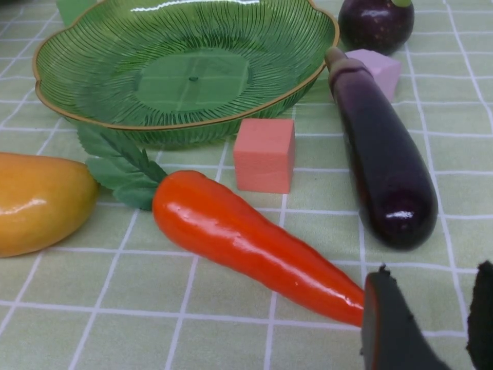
[request] position of the dark-purple eggplant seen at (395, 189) wrt camera, x right, y down, z forward, units centimetres?
[reply] (7.6, -0.2, 24.7)
[request] What are the coordinates, in centimetres, of the mangosteen in a camera-centered frame with axes x right, y down, z forward?
[reply] (10.3, -14.1, 38.2)
